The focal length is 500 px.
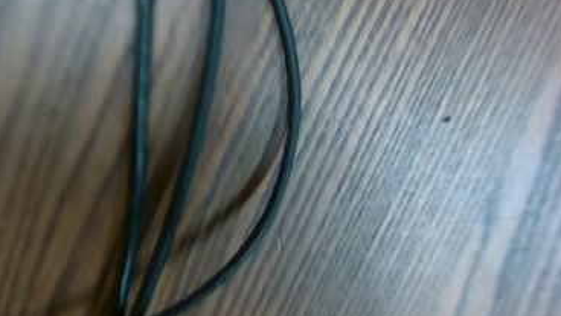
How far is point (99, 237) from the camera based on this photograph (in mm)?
146

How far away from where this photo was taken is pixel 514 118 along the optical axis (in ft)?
0.55

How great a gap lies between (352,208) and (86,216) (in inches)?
3.29

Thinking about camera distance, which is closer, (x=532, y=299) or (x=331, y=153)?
(x=331, y=153)

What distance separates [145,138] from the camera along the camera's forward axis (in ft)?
0.47

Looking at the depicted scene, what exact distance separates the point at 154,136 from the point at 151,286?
48 millimetres

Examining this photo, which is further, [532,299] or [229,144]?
[532,299]

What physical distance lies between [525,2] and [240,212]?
4.30 inches

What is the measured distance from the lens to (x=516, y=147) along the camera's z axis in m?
0.17

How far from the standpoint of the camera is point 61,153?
14.0 cm

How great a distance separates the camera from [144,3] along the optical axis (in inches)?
5.34

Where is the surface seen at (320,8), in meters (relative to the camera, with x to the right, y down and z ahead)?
(0.011, -0.043, 0.148)

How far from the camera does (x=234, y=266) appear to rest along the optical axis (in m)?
0.16

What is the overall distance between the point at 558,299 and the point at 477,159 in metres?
0.07

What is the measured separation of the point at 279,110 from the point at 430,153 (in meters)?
0.05

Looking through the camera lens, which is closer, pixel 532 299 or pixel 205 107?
pixel 205 107

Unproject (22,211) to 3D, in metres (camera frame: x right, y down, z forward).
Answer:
(-0.077, 0.016, 0.140)

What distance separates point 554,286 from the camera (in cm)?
18.5

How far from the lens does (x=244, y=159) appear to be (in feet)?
0.50

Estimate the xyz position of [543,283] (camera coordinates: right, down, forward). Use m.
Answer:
(0.094, 0.045, 0.183)

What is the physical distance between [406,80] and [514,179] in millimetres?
53
